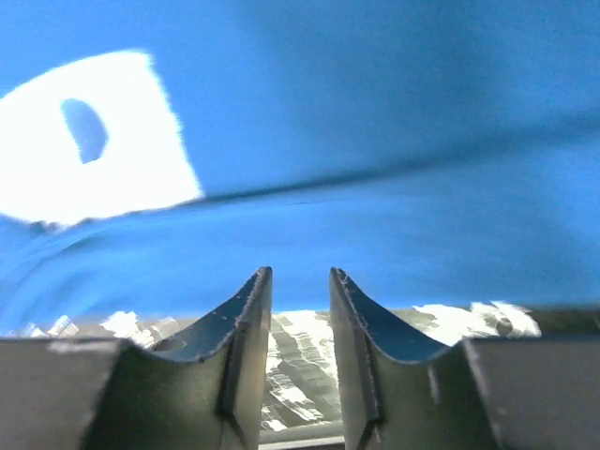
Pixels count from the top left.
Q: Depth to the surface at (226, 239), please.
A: about 0.264 m
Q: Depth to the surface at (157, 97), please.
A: about 0.231 m
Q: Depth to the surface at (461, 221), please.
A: about 0.205 m
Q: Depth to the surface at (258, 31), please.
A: about 0.194 m
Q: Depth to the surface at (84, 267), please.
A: about 0.332 m
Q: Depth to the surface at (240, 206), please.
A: about 0.248 m
